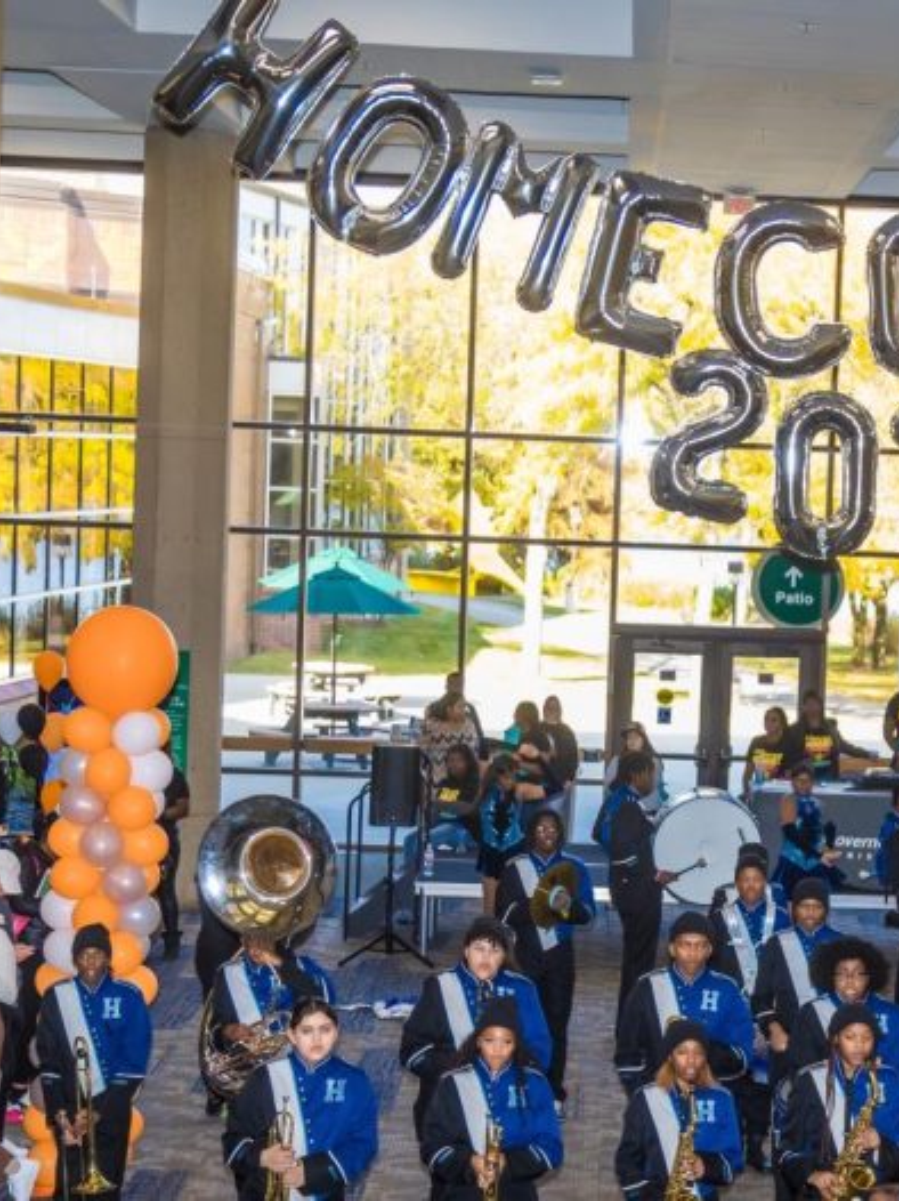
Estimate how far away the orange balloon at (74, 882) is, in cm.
1347.7
